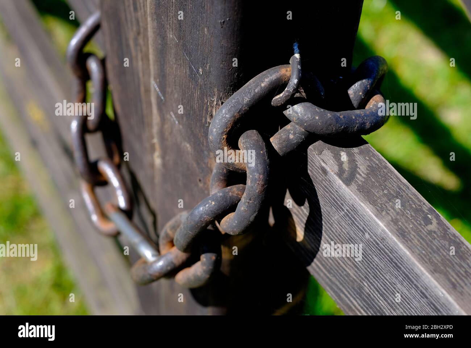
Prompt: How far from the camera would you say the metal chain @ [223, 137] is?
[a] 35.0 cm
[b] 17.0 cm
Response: [a]

